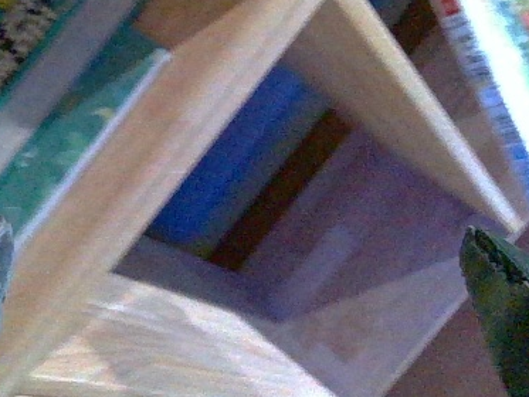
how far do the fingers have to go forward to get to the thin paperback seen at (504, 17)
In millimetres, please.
About 123 millimetres
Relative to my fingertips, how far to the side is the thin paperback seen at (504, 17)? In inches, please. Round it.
Right 4 inches
